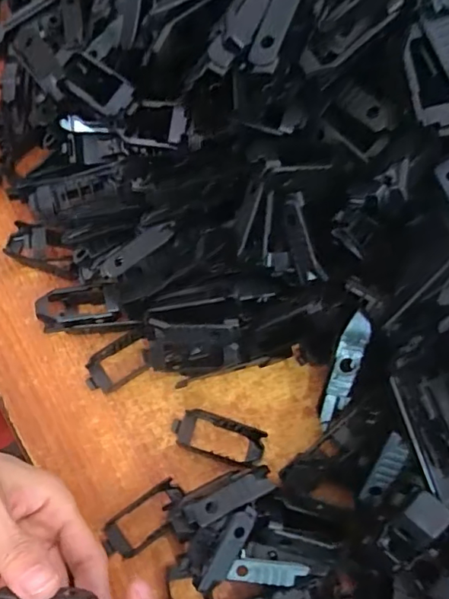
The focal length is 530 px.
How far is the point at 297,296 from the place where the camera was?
28.4 cm

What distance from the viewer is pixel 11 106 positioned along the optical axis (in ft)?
1.118

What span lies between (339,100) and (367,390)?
0.479 ft

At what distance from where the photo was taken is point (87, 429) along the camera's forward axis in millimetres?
279

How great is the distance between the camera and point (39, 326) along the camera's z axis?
0.298 m

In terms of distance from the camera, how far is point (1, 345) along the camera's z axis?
291 millimetres

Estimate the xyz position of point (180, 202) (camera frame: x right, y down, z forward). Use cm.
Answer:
(-2.5, -4.8, 29.1)

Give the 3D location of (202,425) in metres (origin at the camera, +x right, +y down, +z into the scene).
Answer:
(-0.013, 0.072, 0.290)

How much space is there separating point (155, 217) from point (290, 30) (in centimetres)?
10.0

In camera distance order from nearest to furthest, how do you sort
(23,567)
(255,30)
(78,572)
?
(23,567) → (78,572) → (255,30)

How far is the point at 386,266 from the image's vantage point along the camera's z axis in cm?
30.4

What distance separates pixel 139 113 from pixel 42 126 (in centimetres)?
7.5

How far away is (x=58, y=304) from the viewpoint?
0.304m

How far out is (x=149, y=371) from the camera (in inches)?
11.76

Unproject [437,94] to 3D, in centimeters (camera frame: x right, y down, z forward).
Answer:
(8.7, -8.3, 26.6)

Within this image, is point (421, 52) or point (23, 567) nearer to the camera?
point (23, 567)

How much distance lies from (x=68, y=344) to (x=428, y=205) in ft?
0.648

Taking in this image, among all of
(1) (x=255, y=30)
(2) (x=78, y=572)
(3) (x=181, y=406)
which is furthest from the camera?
(3) (x=181, y=406)

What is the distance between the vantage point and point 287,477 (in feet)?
0.866

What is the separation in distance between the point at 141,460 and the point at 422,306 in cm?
15.8

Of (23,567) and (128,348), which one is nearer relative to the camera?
(23,567)

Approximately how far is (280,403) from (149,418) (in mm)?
75

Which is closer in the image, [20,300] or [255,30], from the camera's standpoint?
[255,30]
